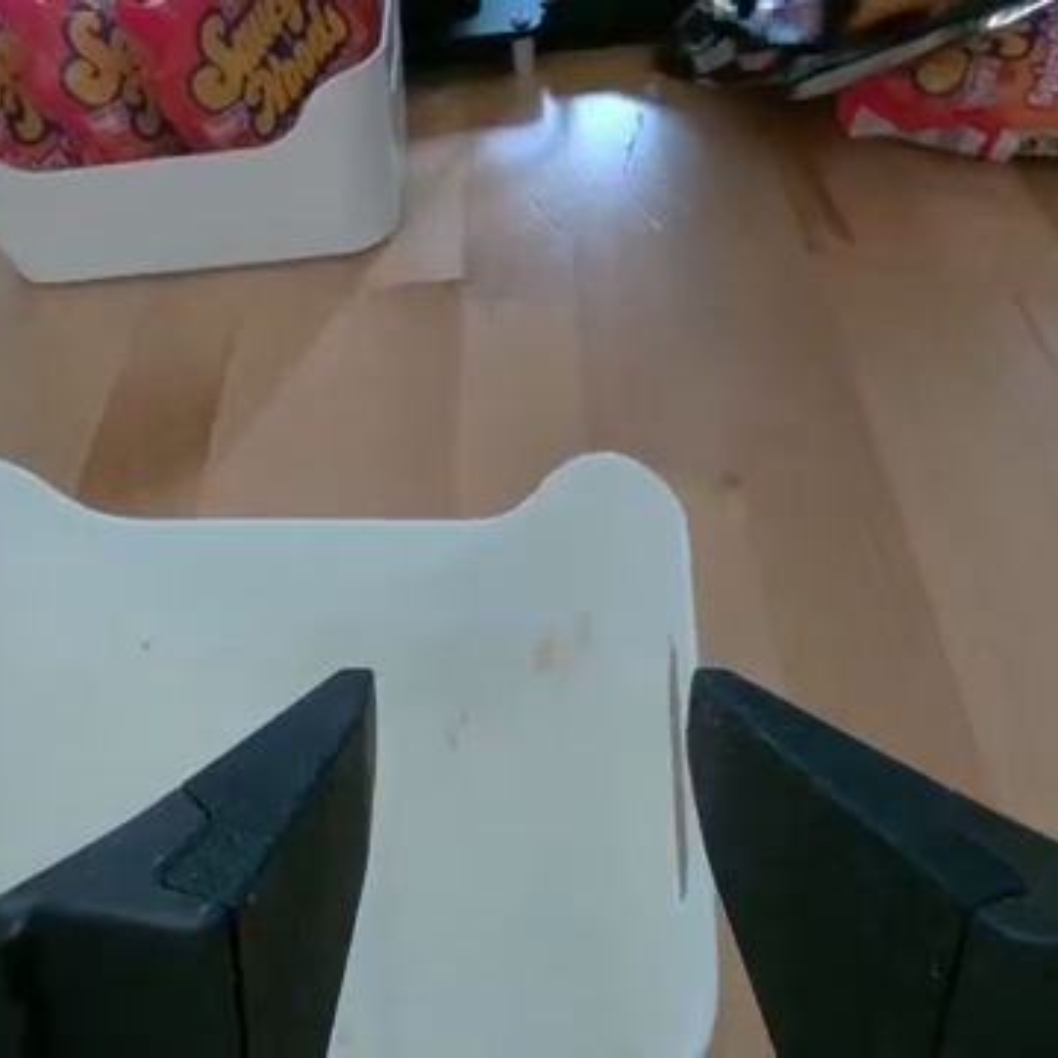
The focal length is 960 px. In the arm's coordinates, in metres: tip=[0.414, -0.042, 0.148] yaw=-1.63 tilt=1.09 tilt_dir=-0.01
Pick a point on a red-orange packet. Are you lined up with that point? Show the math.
Red-orange packet: at (83, 74)
Going straight down, the gripper lands at: (548, 1051)
Offset right in the picture ≈ -0.150 m
Offset up in the picture ≈ 0.310 m
Picture right, in the arm's axes = (cos(yaw), sin(yaw)) = (cos(-1.63), sin(-1.63)) = (-0.059, -0.998)
Picture up, in the arm's axes = (-sin(yaw), cos(yaw)) = (0.998, -0.059)
Move = offset right × picture right + offset up × picture up = -0.150 × (-0.059, -0.998) + 0.310 × (0.998, -0.059) = (0.318, 0.131) m
Target = tip + move = (0.414, -0.042) + (0.318, 0.131) = (0.732, 0.089) m
Distance to move = √(0.318² + 0.131²) = 0.344 m
Lined up (within 0.02 m)? 0.344 ≥ 0.02, so no
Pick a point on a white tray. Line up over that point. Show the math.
White tray: at (121, 633)
Going straight down, the gripper lands at: (548, 1051)
Offset right in the picture ≈ -0.121 m
Offset up in the picture ≈ 0.115 m
Picture right, in the arm's axes = (cos(yaw), sin(yaw)) = (cos(-1.63), sin(-1.63)) = (-0.059, -0.998)
Picture up, in the arm's axes = (-sin(yaw), cos(yaw)) = (0.998, -0.059)
Move = offset right × picture right + offset up × picture up = -0.121 × (-0.059, -0.998) + 0.115 × (0.998, -0.059) = (0.122, 0.114) m
Target = tip + move = (0.414, -0.042) + (0.122, 0.114) = (0.536, 0.072) m
Distance to move = √(0.122² + 0.114²) = 0.167 m
Lined up to begin with (within 0.02 m)? 0.167 ≥ 0.02, so no
